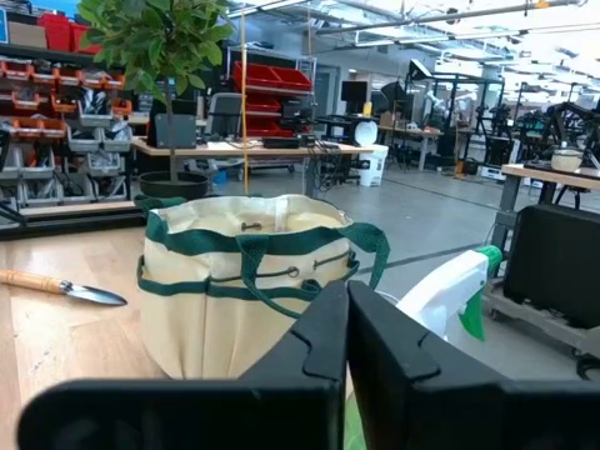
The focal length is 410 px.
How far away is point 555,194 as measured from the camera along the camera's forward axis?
2700 mm

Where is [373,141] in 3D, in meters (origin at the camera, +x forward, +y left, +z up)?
(5.473, -0.995, 1.130)

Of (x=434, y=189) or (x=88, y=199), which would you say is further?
(x=434, y=189)

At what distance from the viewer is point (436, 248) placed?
335.8 centimetres

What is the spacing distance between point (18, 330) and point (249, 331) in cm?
26.8

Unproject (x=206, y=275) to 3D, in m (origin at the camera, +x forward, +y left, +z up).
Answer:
(0.307, 0.071, -0.039)

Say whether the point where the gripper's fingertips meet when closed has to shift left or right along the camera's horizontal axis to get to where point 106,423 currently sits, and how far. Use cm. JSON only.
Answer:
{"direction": "left", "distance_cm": 2.9}

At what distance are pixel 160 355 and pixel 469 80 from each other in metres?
6.33

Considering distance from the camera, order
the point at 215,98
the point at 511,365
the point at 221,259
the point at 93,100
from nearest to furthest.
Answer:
the point at 221,259, the point at 511,365, the point at 93,100, the point at 215,98

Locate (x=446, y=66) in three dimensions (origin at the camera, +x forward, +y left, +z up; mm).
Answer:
(5885, -2160, 2325)

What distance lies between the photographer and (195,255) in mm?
309

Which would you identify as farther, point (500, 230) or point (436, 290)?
point (500, 230)

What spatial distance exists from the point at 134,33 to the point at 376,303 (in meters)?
0.60

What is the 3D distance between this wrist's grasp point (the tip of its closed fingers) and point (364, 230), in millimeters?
245

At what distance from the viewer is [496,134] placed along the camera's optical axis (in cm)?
603.6

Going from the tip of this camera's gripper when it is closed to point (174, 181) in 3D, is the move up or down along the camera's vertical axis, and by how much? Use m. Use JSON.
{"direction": "up", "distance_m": 0.096}

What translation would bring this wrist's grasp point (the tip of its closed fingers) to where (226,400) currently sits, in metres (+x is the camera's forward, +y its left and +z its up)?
(-0.074, 0.018, 0.004)

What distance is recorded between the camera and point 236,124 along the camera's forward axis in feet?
11.58

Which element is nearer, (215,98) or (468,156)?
(215,98)

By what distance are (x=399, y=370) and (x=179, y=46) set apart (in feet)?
2.10

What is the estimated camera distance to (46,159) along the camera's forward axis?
2.05 m

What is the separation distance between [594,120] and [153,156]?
302.5cm

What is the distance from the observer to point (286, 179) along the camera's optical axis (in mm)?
5121

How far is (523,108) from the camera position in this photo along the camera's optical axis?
5724mm

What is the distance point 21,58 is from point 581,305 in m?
2.96

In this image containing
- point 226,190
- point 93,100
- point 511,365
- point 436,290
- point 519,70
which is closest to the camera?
point 436,290

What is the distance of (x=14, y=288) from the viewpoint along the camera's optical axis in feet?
1.61
